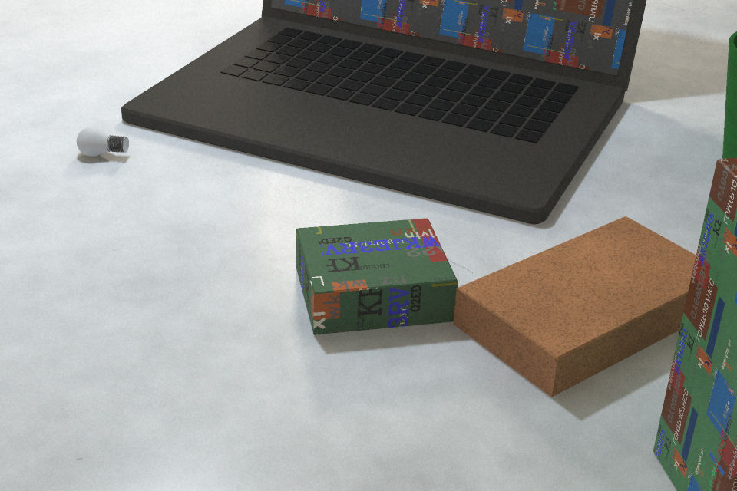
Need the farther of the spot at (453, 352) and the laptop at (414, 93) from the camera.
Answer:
laptop at (414, 93)
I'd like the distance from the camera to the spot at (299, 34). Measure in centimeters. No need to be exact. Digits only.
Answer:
97
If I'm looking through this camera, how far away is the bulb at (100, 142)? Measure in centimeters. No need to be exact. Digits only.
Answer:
78
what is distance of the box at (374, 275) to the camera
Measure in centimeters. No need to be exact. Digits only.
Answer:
62
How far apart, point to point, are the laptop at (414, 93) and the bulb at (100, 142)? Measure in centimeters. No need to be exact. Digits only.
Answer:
24
